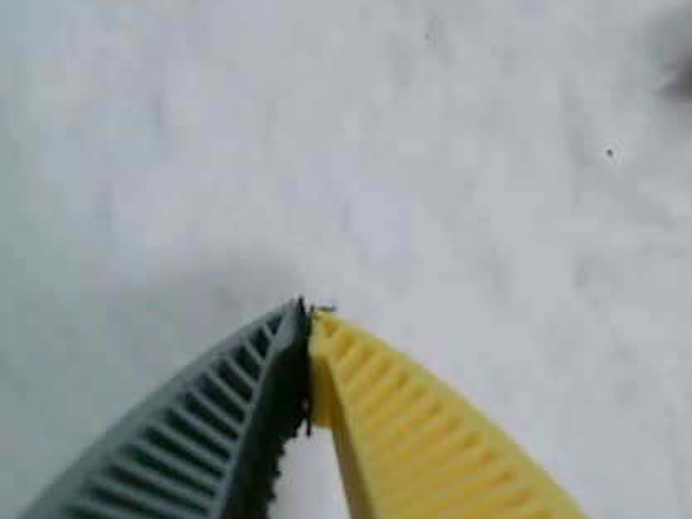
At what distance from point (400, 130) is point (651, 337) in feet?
0.182

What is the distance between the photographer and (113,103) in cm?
13.1

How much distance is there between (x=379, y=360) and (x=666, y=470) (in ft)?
0.184

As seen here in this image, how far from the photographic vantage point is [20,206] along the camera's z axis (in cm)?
13.2

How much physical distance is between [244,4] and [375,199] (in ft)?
0.137

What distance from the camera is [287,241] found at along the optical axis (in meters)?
0.131

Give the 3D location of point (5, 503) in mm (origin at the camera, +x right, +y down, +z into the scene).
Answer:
(-58, 41, 132)

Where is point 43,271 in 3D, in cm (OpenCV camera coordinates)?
(-5.2, 0.2, 13.2)

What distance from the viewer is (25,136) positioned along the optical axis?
13.1 centimetres

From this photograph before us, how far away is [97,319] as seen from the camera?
0.132 metres

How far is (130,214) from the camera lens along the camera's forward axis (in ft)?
0.431

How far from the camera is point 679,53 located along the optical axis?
129mm

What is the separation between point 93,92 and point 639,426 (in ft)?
0.363

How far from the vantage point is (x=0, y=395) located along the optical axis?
132 millimetres

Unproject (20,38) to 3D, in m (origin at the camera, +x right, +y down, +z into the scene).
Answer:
(-0.058, -0.039, 0.131)

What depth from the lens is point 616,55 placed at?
0.130 meters

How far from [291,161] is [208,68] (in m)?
0.022

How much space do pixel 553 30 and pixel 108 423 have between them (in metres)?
0.102
